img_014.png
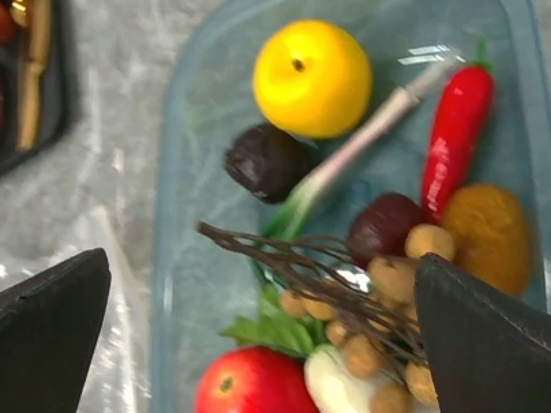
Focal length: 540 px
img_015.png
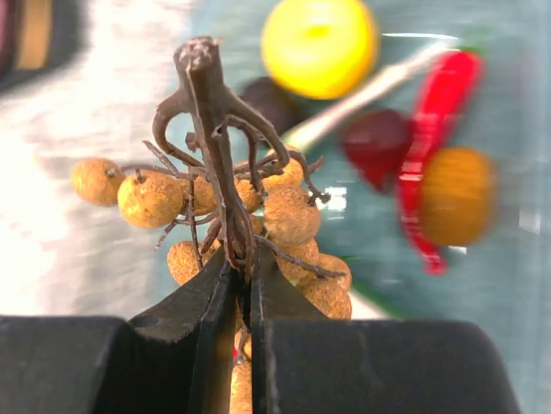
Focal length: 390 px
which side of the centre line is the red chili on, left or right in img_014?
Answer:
right
